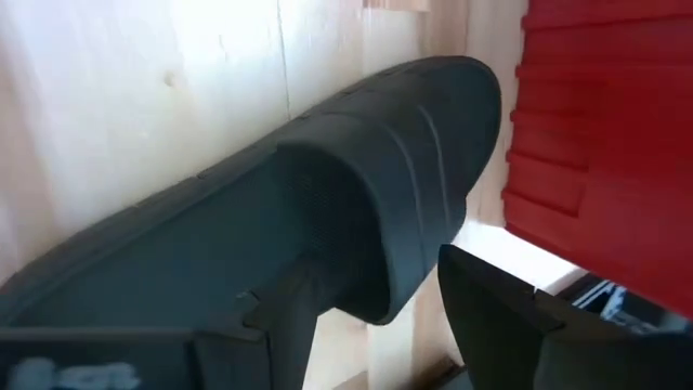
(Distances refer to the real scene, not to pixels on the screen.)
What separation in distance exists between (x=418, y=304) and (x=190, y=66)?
22.4 cm

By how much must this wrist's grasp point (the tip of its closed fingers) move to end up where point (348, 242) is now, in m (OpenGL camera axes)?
(-0.011, -0.001, -0.045)

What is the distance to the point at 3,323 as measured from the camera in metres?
0.108

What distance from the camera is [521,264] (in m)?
0.344

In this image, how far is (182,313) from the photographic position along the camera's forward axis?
142 millimetres

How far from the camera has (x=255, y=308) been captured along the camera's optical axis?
0.213 ft

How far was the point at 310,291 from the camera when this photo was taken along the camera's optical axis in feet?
0.279

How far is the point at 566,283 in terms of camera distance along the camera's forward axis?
41.8 centimetres

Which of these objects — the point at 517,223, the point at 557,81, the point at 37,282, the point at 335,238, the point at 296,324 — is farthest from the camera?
the point at 517,223

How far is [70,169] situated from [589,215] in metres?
0.280

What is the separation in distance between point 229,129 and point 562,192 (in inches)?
8.73

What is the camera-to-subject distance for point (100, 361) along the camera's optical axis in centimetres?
3.5

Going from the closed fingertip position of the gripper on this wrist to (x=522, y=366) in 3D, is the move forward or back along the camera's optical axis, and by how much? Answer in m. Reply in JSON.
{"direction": "back", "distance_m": 0.045}

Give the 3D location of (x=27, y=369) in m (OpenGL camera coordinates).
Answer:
(-0.033, -0.018, -0.036)

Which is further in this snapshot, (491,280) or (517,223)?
(517,223)

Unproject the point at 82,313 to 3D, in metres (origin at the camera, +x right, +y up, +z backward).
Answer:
(-0.093, -0.041, -0.121)

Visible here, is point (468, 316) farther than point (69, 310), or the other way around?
point (69, 310)

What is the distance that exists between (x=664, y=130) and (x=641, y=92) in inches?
0.97

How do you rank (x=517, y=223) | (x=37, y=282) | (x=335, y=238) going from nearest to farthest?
(x=37, y=282), (x=335, y=238), (x=517, y=223)

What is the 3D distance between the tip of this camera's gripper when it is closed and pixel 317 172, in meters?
0.048

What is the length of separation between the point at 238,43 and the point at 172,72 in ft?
0.097

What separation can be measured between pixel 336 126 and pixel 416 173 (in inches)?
1.49

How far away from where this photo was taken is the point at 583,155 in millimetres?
224

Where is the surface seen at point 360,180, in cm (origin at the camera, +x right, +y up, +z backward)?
(0.4, 0.6, -12.8)

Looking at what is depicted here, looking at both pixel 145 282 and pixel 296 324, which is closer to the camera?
pixel 296 324

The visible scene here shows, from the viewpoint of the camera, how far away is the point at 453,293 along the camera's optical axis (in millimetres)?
94

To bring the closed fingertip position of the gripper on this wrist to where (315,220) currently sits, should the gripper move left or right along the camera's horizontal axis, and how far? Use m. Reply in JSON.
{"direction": "left", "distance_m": 0.025}
